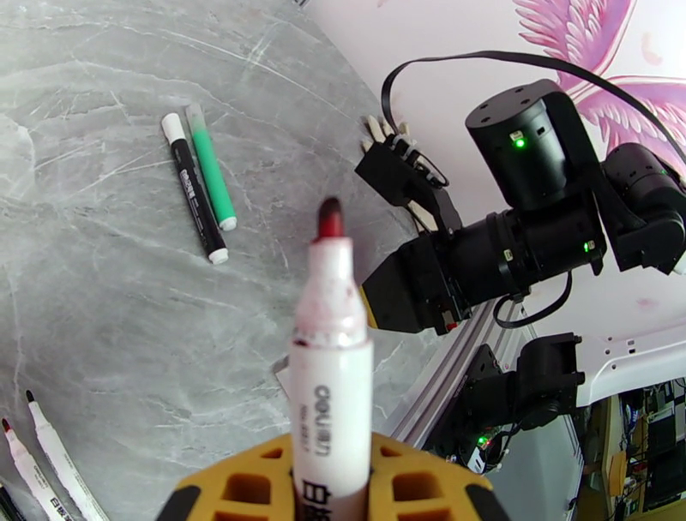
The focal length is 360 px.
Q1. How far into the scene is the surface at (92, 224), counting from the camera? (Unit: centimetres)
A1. That's 21.0 cm.

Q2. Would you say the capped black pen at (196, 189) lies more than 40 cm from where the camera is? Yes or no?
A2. no

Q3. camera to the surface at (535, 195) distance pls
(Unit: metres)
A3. Approximately 0.181 m.

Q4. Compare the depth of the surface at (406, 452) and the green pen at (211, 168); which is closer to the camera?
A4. The surface at (406, 452) is the nearer one.

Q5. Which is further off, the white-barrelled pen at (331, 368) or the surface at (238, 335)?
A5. My answer is the surface at (238, 335).

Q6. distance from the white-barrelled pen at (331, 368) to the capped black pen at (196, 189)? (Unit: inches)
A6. Around 9.6 in, point to point.

